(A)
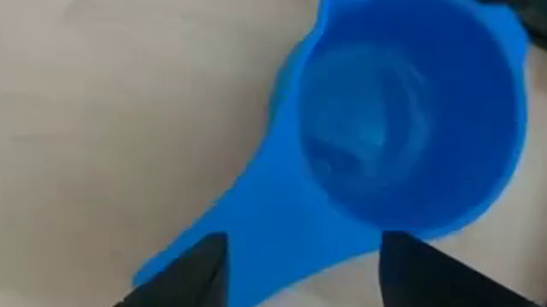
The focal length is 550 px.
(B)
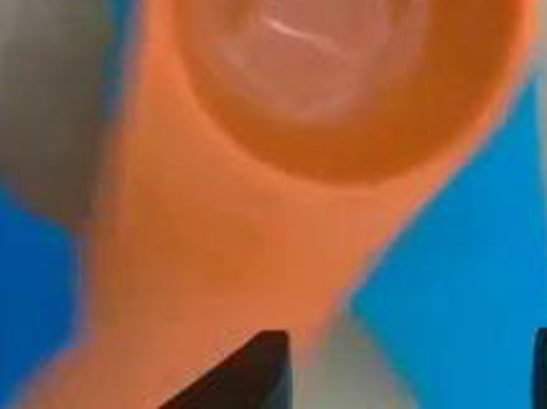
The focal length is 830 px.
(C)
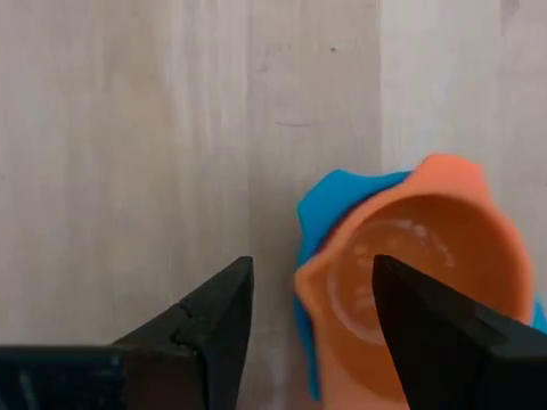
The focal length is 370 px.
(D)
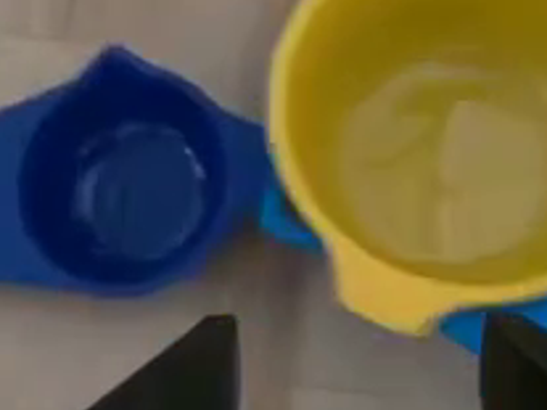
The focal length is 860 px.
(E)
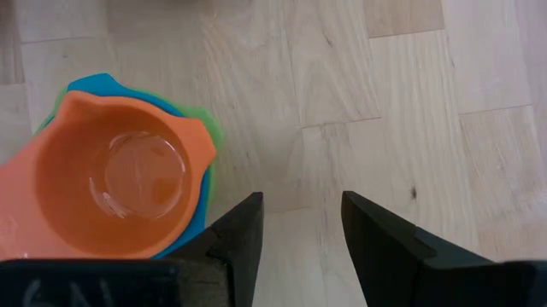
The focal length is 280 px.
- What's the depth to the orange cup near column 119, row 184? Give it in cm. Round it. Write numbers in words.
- Thirteen centimetres
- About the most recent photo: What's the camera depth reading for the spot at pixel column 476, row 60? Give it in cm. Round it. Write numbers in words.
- Sixteen centimetres
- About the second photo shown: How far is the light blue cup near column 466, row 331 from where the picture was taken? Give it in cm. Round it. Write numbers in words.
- Seventeen centimetres
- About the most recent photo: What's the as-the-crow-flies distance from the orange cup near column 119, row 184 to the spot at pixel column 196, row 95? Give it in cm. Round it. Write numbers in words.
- Six centimetres
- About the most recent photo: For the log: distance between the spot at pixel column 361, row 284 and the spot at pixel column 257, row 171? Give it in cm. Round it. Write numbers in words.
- Eight centimetres
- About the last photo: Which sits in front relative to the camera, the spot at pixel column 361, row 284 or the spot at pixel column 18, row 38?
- The spot at pixel column 361, row 284
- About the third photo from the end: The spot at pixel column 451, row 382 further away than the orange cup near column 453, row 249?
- No
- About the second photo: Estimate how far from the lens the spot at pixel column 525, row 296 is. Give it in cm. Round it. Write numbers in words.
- Seventeen centimetres
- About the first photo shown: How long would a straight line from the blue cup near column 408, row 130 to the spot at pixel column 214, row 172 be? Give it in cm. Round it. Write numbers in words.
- Seven centimetres
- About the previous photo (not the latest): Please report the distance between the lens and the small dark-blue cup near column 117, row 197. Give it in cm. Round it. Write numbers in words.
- Twenty-one centimetres
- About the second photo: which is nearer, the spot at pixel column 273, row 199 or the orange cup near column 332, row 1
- The spot at pixel column 273, row 199
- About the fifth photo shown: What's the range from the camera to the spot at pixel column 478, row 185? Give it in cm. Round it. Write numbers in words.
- Sixteen centimetres
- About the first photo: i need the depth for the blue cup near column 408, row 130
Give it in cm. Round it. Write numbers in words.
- Twenty centimetres
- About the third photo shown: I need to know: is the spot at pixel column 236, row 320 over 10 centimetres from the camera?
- No
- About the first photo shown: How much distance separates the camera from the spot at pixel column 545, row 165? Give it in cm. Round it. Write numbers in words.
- Twenty-three centimetres
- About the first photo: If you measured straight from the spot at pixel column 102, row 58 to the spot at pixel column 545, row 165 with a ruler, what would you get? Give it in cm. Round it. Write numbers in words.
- Eighteen centimetres
